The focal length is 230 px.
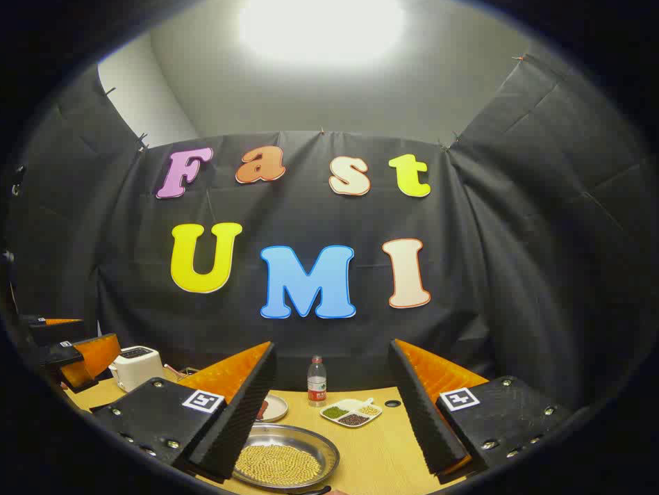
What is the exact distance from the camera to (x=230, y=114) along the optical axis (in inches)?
76.16

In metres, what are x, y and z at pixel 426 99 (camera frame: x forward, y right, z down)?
(1.725, 1.040, -1.833)

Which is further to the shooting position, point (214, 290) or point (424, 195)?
point (424, 195)

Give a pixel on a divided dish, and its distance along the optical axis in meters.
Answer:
(352, 411), 0.497 meters

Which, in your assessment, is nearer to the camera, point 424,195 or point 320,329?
point 320,329

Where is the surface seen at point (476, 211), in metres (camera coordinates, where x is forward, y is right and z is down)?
(0.779, 0.615, -0.178)

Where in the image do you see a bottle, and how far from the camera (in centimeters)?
[317, 380], 58.0 centimeters

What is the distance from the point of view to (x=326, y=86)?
67.29 inches

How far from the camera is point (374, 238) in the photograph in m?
0.874

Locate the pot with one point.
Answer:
[282, 459]

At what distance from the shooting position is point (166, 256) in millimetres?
759

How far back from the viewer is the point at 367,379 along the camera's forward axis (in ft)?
2.241

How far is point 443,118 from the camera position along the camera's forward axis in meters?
1.924

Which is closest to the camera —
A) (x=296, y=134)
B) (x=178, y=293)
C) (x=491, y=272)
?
(x=491, y=272)

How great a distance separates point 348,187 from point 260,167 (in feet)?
1.474

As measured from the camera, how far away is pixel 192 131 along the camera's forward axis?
6.696 ft

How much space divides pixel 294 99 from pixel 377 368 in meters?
2.635

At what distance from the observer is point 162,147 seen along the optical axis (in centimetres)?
83.7

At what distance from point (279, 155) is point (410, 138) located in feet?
2.564

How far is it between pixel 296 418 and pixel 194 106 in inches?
117.56
